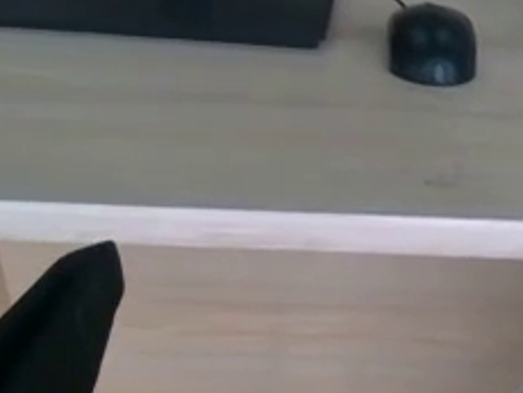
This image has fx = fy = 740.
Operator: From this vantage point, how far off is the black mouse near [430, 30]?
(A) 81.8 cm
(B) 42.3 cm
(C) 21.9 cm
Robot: (B)
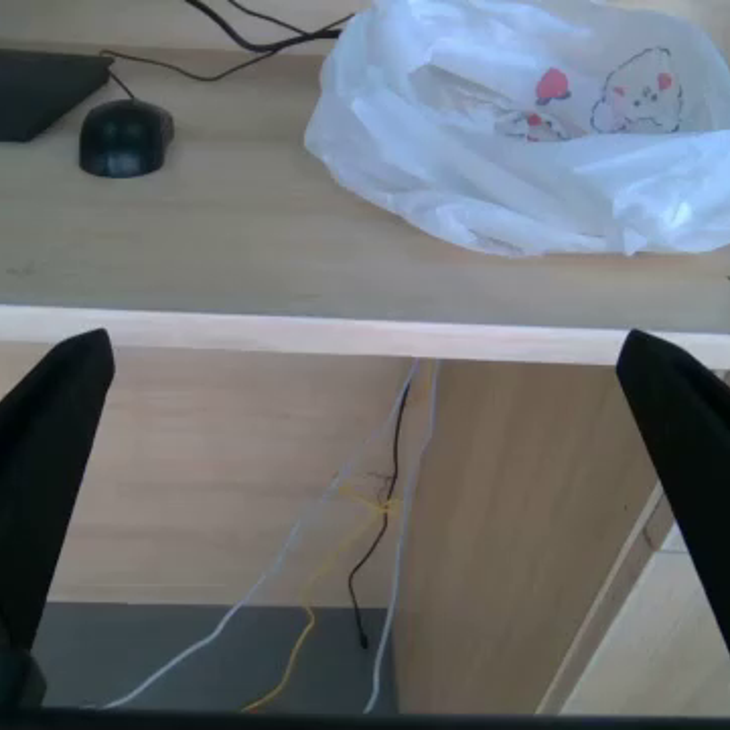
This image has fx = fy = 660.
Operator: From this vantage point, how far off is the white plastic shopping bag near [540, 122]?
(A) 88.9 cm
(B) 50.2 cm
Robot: (B)
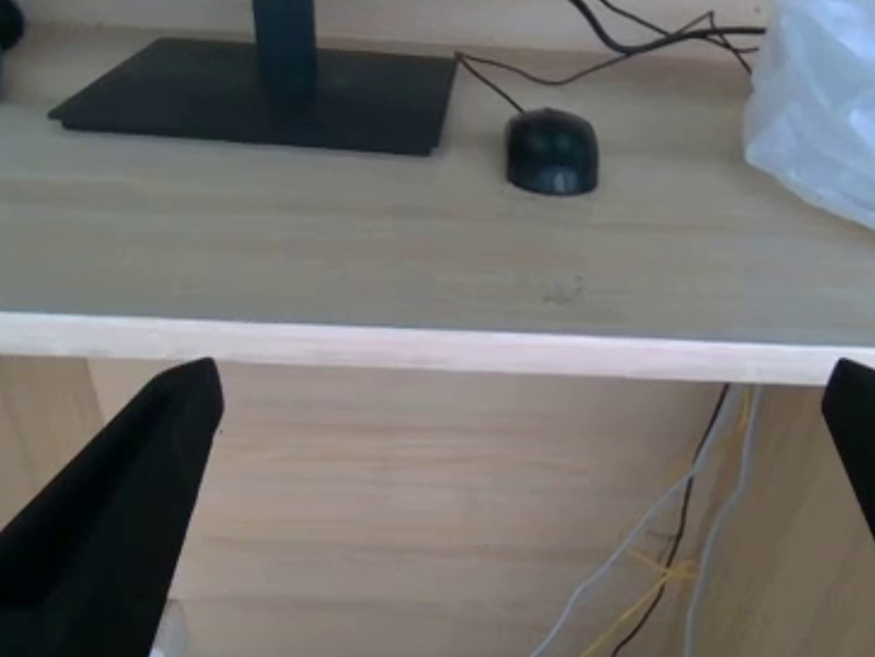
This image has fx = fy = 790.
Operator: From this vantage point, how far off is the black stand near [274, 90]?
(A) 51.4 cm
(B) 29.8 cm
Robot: (A)
